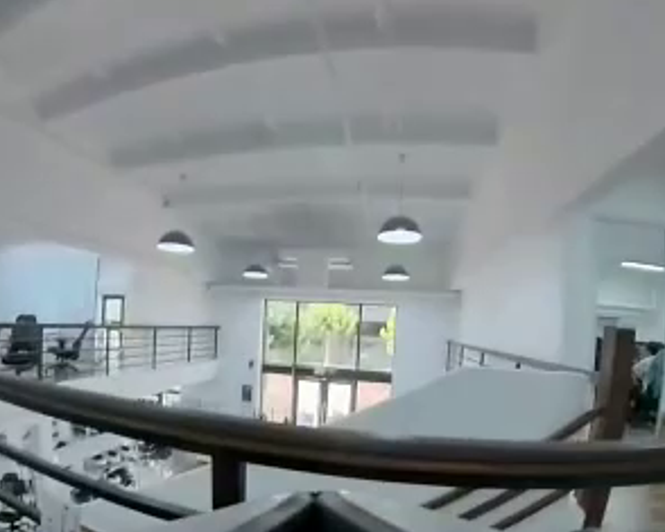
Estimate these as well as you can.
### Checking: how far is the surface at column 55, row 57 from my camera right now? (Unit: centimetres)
266.5

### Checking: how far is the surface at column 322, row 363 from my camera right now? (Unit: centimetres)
725.2

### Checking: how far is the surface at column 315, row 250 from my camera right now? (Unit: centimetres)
693.1

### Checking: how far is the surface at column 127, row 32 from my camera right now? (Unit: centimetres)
259.8

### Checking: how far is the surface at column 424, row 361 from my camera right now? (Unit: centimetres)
677.7

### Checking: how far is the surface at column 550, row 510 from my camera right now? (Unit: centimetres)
152.3

